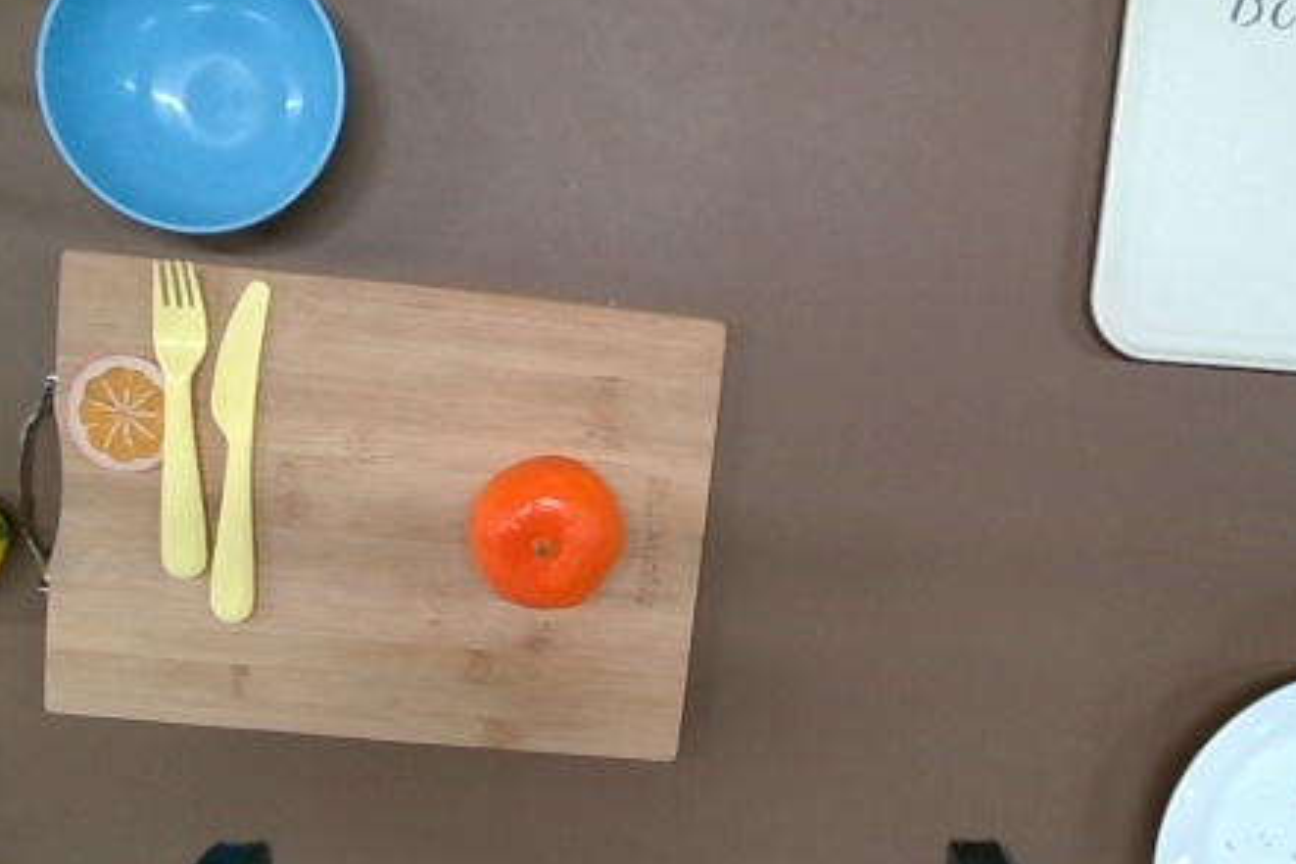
Holding the camera still, in which sideways direction must the bamboo cutting board near <398, 392> be moved to be centred in the image? -> right
From this view, does the orange near <548, 518> appear wider than 4 cm? Return a boolean. -> true
